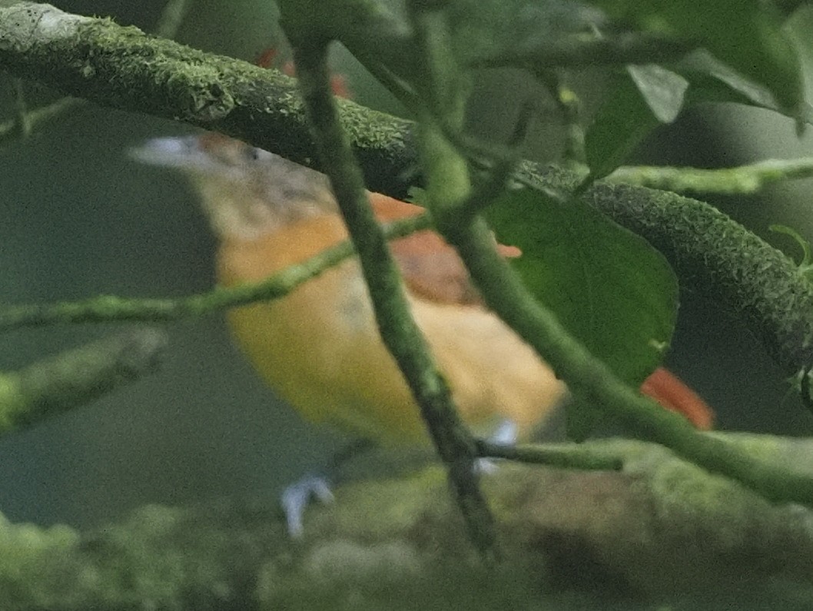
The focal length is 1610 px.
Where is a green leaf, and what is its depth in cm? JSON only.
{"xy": [592, 282], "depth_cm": 38.5}
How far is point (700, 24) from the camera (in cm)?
31.0
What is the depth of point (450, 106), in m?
0.327
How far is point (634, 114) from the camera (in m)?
0.356
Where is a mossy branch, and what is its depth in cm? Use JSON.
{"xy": [386, 287], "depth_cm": 35.0}
